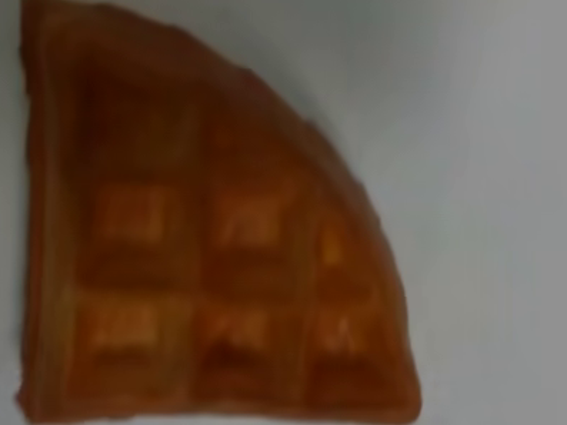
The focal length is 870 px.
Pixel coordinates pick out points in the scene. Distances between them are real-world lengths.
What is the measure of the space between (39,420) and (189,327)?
0.129 ft

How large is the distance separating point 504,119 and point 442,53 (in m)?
0.022

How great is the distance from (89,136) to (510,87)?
9.6 centimetres

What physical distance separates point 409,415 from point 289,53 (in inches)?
3.44

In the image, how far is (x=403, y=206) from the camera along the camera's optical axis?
201mm

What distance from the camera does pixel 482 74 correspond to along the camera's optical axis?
7.91 inches

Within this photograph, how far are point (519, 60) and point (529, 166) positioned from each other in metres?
0.025

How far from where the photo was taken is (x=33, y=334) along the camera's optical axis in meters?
0.185

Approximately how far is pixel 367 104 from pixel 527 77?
0.038 meters

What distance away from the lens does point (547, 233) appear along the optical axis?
20.9 centimetres

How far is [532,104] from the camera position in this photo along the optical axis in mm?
204

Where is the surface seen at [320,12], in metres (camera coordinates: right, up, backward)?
(0.008, 0.044, -0.193)

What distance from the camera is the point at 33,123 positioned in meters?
0.183

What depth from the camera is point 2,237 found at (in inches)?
7.34

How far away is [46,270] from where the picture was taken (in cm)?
18.2

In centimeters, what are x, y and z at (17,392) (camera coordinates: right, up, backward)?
(-5.8, -4.0, -19.0)

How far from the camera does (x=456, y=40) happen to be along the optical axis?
0.653 feet

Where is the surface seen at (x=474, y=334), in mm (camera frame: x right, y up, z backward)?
(46, -29, -208)
